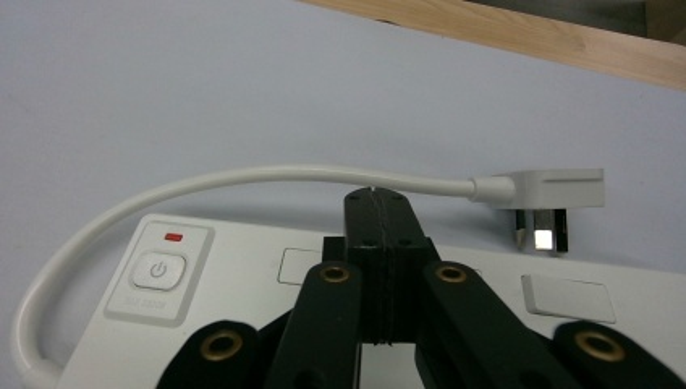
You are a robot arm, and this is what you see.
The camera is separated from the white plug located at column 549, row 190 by 0.139 metres.
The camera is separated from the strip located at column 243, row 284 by 0.126 metres.
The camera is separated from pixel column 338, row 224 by 0.170 metres.
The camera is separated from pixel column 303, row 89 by 0.224 metres.
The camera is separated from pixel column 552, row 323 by 0.119 metres.
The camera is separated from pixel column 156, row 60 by 0.241 metres.
